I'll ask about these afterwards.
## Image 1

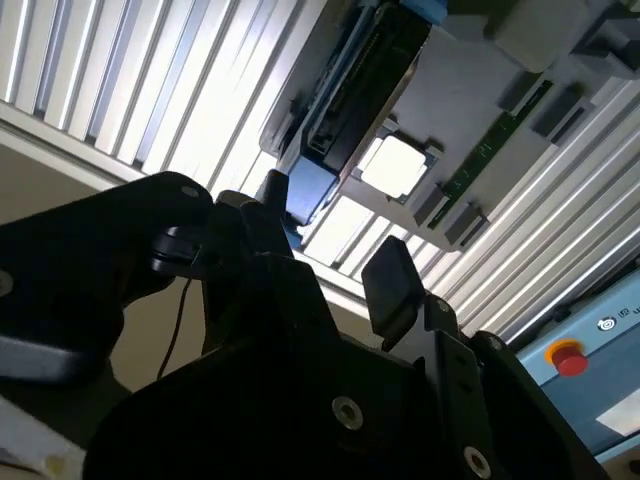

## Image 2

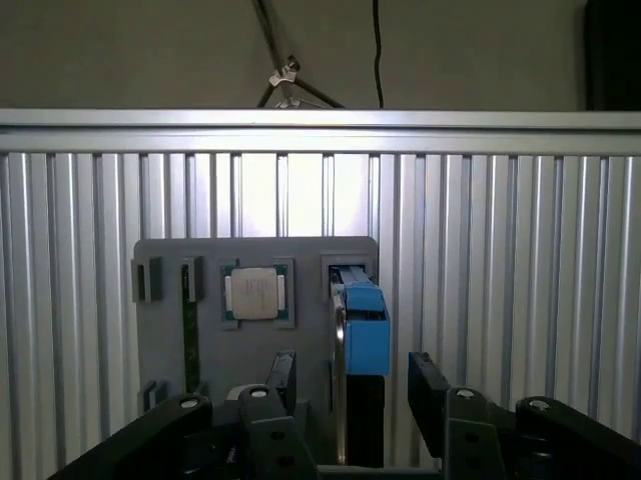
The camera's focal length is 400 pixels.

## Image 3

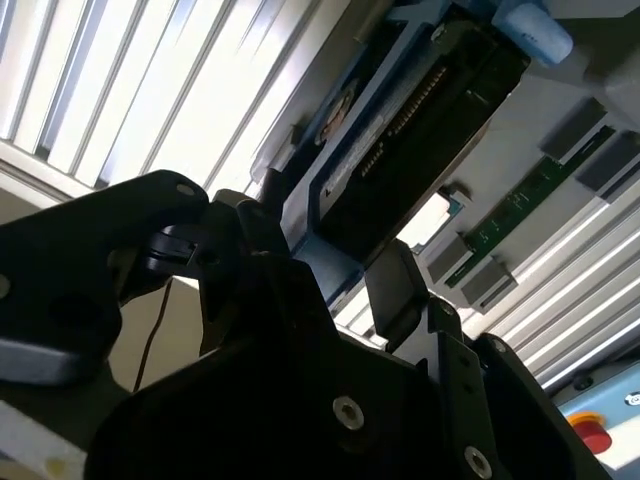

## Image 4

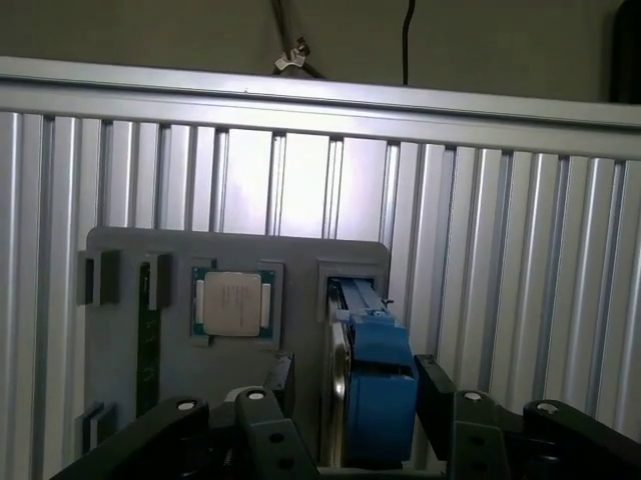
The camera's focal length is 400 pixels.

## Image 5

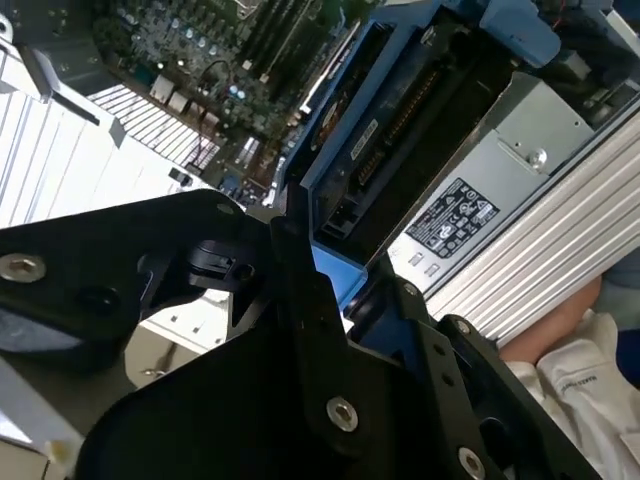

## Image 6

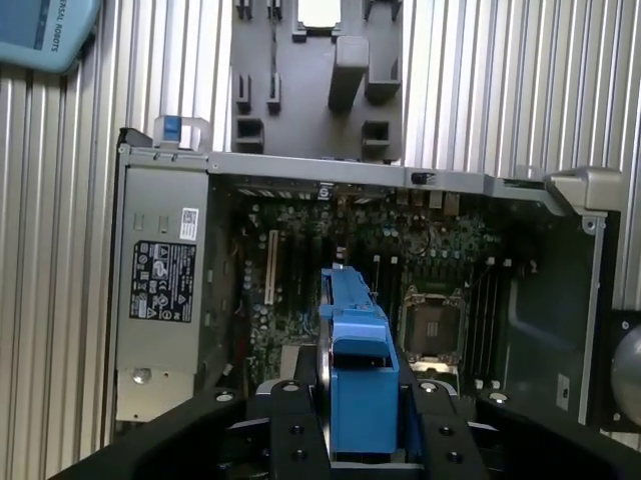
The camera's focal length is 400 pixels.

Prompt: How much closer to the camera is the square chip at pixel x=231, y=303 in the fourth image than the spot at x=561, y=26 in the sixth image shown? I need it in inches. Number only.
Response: 9.4

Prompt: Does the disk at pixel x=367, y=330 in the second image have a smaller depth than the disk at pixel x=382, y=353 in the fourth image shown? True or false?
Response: False

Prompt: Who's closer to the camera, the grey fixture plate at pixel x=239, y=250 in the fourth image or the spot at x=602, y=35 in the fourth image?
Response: grey fixture plate at pixel x=239, y=250 in the fourth image

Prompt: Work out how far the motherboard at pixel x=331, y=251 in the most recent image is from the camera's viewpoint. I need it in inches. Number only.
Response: 18.4

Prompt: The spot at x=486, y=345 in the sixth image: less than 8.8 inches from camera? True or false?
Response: False

